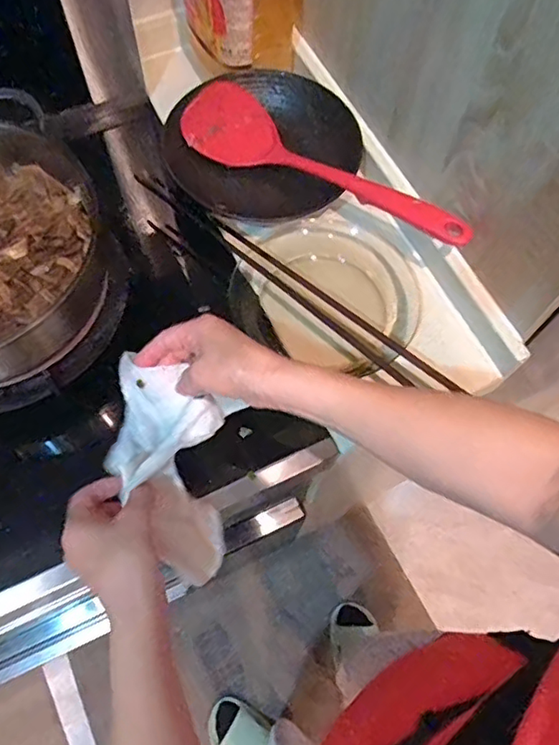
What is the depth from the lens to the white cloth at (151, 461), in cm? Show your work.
Edges: (187, 365), (160, 558)
True size parallel to the image plane: about 16.8 cm
Size in the image = sqrt((187 - 160)^2 + (558 - 365)^2) = 195 px
Focal length: about 570 px
Distance from the camera = focal length * true size / size in the image = 570 * 16.8 / 195 = 49.1 cm
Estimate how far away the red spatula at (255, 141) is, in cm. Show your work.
Edges: (203, 87), (463, 246)
True size parallel to the image plane: about 33.3 cm
Size in the image = sqrt((463 - 203)^2 + (246 - 87)^2) = 305 px
Distance from the camera = focal length * true size / size in the image = 570 * 33.3 / 305 = 62.2 cm
